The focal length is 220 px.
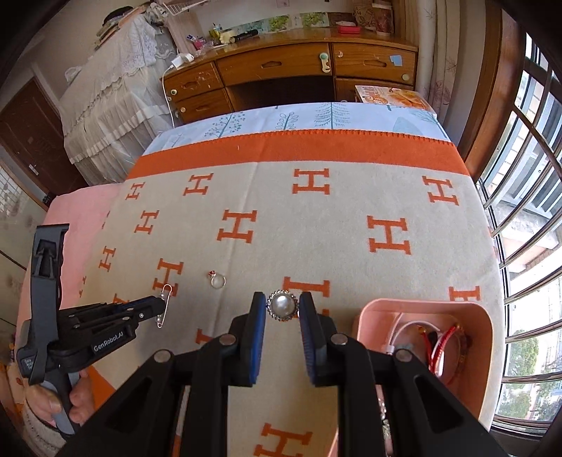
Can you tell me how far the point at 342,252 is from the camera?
0.21m

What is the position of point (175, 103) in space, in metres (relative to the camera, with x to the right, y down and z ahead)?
(-0.569, -0.744, 0.869)

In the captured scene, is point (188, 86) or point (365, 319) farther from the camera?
point (188, 86)

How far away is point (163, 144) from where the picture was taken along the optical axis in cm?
41.8

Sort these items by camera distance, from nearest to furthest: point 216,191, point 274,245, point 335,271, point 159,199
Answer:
point 335,271
point 274,245
point 216,191
point 159,199

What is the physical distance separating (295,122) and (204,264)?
28.0 centimetres

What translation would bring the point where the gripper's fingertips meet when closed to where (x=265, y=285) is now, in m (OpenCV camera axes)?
(-0.017, 0.007, 0.085)

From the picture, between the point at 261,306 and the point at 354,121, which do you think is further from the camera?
the point at 354,121

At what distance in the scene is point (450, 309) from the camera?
13.4 centimetres

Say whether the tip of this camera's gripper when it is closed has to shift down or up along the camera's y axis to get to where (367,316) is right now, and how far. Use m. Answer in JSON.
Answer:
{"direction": "down", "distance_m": 0.029}

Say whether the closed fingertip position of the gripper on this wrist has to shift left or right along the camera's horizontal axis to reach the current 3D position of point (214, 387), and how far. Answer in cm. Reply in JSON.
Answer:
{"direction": "left", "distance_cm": 2.2}

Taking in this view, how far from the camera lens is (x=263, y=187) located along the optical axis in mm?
275

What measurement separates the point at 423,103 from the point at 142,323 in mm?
884

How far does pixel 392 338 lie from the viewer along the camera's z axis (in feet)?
0.49

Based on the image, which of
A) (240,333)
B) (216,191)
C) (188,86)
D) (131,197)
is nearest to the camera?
(240,333)

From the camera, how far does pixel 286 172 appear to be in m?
0.28

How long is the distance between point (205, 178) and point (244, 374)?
1.003 ft

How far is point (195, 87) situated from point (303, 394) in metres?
1.18

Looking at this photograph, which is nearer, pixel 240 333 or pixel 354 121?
pixel 240 333

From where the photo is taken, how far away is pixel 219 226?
26.1 centimetres

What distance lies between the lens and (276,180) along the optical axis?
276mm

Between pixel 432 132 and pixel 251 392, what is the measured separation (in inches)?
18.00

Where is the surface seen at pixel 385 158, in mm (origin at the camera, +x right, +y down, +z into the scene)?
(145, -117, 258)

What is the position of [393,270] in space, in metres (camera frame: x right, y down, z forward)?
(0.111, 0.028, 0.192)

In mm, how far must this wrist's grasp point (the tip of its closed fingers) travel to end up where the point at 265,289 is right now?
85

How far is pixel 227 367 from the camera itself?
0.07 metres
